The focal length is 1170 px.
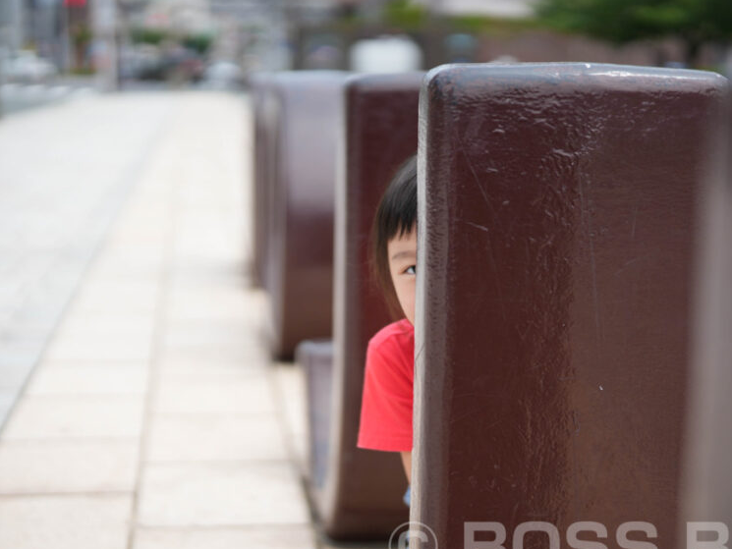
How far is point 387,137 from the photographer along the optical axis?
3.01m

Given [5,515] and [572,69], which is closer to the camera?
[572,69]

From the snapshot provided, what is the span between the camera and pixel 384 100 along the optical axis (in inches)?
120

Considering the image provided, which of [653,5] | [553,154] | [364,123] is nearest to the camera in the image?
[553,154]

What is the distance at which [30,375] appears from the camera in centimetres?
508

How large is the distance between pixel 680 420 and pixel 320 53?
96.2ft

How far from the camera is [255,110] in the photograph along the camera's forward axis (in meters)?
6.83

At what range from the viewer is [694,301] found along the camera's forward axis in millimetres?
1998

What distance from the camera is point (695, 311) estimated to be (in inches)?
78.1

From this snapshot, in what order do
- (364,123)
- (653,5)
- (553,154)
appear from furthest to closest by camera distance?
(653,5) > (364,123) > (553,154)

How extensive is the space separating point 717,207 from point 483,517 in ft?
3.59

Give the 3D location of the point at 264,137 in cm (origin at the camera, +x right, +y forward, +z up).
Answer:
(-56, 646, 75)

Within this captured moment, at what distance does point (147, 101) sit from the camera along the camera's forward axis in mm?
42418

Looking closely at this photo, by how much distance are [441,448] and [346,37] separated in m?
23.2

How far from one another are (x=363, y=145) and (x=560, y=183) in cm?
116

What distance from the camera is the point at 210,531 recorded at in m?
3.34

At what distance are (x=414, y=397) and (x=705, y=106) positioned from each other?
2.36ft

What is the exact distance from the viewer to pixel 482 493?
6.44 ft

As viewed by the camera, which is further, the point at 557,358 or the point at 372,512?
the point at 372,512

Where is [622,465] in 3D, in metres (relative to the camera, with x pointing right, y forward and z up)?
(0.45, 2.02, -0.33)

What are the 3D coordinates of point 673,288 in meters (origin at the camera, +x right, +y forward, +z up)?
(0.53, 1.99, -0.02)

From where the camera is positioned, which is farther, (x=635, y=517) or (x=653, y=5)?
(x=653, y=5)

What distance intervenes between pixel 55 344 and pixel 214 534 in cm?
267
